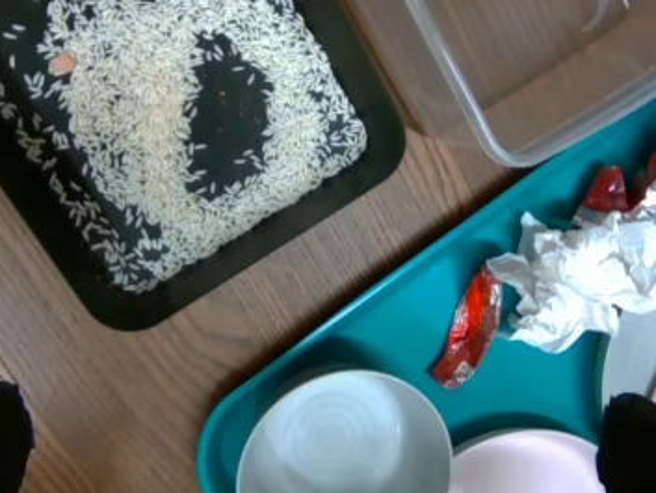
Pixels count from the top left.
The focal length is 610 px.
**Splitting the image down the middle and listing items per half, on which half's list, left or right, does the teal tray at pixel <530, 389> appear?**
right

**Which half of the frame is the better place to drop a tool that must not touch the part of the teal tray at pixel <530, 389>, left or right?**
left

